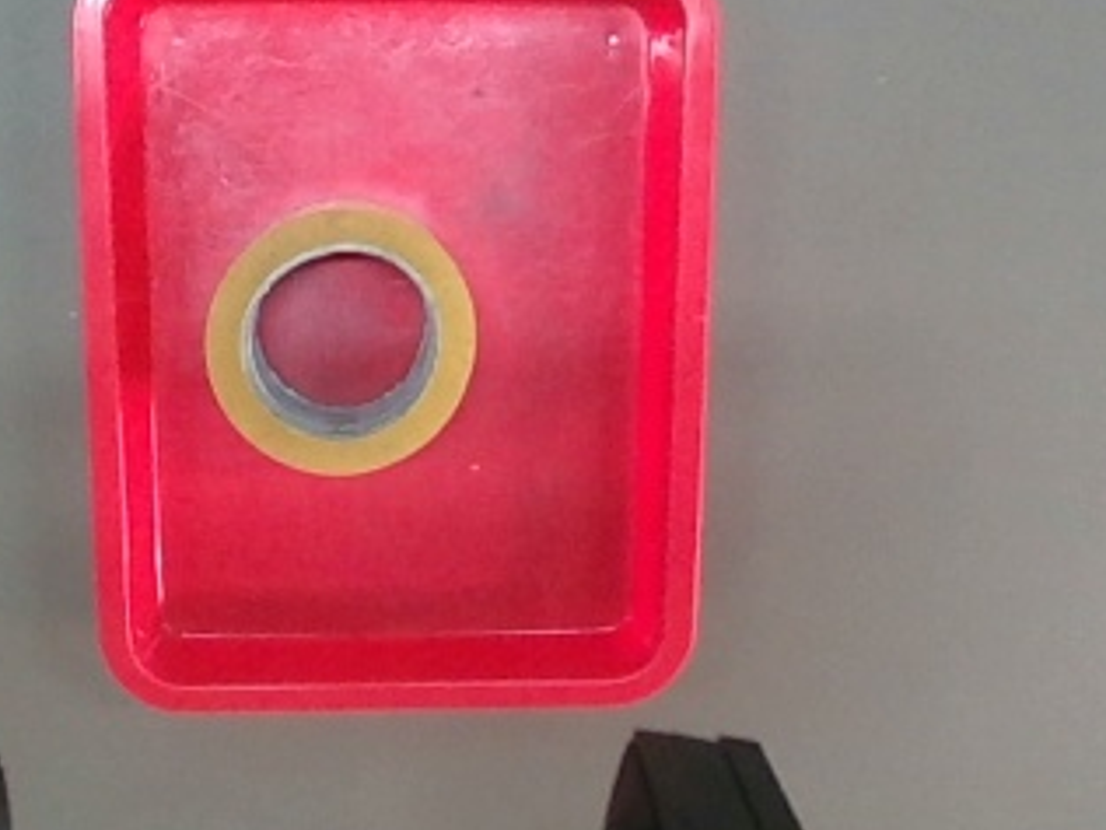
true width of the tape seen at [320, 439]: 11.2 cm
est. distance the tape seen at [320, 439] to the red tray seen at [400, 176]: 12.0 cm
